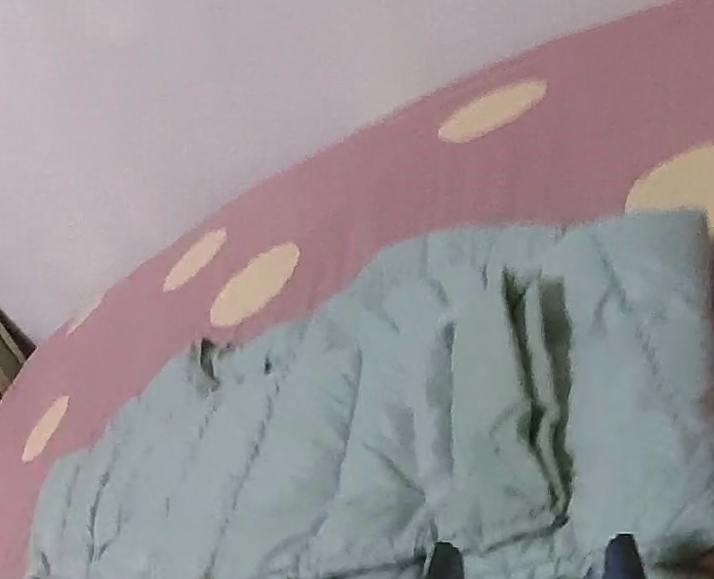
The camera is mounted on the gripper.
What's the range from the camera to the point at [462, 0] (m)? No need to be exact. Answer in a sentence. Seen from the camera, the point at [462, 0] lies at a depth of 0.66 m.
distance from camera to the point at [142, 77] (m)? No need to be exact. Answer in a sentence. The depth of the point at [142, 77] is 0.82 m.
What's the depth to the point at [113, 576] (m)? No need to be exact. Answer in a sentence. The depth at the point at [113, 576] is 0.31 m.
